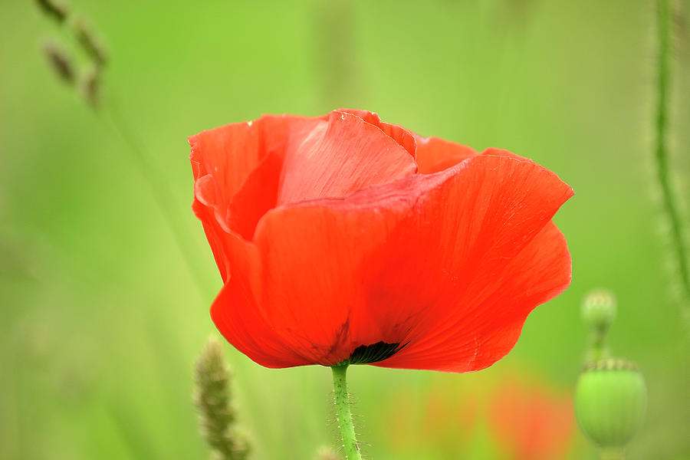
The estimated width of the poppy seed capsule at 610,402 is 14mm.
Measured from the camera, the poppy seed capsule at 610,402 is 266mm away.
